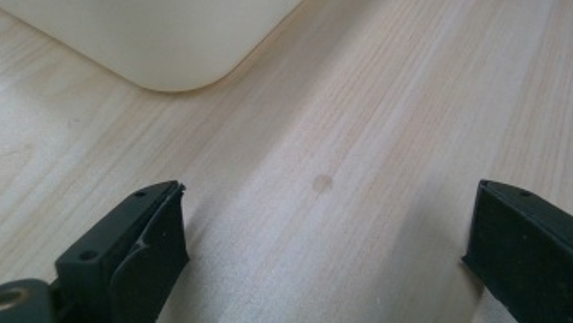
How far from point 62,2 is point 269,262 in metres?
0.10

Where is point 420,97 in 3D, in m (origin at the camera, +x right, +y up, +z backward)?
(0.047, 0.023, -0.132)

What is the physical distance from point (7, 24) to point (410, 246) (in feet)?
0.56

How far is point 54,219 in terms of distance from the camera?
0.11 meters

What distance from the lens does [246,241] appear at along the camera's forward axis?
0.10 metres

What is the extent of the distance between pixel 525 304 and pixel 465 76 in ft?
0.30

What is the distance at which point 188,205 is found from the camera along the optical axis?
11.0 cm

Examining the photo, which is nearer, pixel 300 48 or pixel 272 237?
pixel 272 237

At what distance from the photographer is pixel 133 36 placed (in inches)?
4.32

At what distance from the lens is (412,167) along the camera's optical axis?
0.12m

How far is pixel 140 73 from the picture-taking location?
123 millimetres

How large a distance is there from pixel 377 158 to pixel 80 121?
9.9 cm

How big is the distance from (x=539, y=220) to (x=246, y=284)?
0.07 metres

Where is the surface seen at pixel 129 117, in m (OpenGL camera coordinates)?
(-0.053, 0.015, -0.127)

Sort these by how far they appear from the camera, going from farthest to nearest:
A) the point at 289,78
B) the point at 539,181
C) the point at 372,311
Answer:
the point at 289,78 > the point at 539,181 > the point at 372,311

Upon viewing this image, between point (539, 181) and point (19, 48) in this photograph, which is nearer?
point (539, 181)

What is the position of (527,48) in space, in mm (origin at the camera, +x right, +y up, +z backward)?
(94, 44, -146)

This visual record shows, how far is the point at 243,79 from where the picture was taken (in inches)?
5.32

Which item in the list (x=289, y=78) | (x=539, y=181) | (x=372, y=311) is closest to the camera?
(x=372, y=311)

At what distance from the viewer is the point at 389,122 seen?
12.6cm

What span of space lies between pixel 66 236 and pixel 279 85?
0.270 feet

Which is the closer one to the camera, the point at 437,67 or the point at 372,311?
the point at 372,311

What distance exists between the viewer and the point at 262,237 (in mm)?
105
